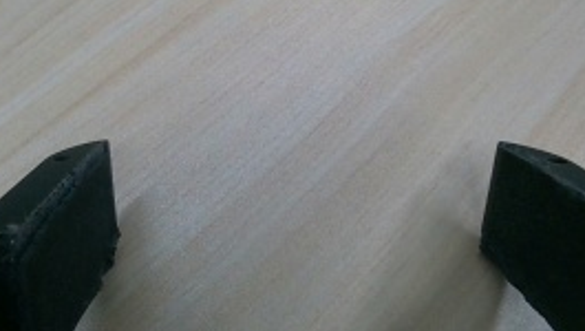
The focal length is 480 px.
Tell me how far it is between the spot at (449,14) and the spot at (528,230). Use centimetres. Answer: About 7.9 centimetres
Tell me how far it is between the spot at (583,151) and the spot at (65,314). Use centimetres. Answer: About 12.2 centimetres
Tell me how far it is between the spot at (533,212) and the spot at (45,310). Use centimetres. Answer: About 7.6 centimetres
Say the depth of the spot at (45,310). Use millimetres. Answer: About 66 millimetres
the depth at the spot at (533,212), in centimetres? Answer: About 8.1 centimetres
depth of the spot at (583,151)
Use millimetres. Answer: About 124 millimetres
